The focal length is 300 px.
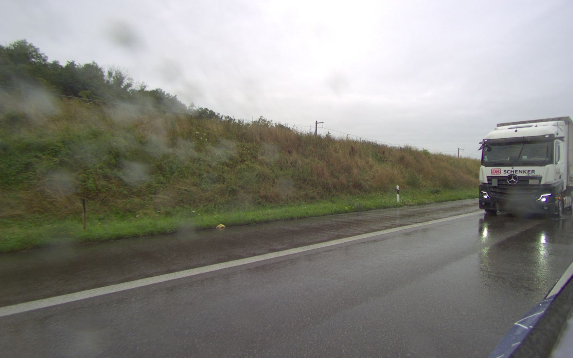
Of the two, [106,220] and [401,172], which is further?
[401,172]

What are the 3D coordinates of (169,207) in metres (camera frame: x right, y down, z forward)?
(-4.35, 1.01, 11.11)

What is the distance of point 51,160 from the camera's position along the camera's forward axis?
1034 cm

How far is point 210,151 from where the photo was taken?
1571 cm

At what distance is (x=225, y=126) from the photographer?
18.8 meters

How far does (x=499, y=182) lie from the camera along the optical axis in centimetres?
1214

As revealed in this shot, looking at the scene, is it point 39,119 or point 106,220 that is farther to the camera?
point 39,119

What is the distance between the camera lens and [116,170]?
36.1 feet

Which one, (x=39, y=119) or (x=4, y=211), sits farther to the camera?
(x=39, y=119)

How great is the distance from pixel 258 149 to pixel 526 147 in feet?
42.6

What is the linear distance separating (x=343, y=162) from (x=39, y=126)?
54.5 ft

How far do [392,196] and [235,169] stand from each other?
896cm

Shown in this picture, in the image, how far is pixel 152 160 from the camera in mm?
12978

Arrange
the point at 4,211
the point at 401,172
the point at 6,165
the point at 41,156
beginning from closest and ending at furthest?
the point at 4,211
the point at 6,165
the point at 41,156
the point at 401,172

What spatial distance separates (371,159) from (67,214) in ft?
68.2

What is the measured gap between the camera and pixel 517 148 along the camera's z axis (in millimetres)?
13444

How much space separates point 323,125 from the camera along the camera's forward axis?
4671 centimetres

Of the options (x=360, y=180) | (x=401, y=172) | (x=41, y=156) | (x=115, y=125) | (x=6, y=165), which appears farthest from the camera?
(x=401, y=172)

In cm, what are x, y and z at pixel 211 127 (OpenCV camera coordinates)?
(-441, -288, 1744)

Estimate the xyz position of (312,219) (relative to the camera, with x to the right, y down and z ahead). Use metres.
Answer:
(0.99, 1.49, 11.57)

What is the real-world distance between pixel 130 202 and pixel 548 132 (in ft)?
51.0

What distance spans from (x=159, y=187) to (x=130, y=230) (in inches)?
174

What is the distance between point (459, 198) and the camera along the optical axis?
21180 mm
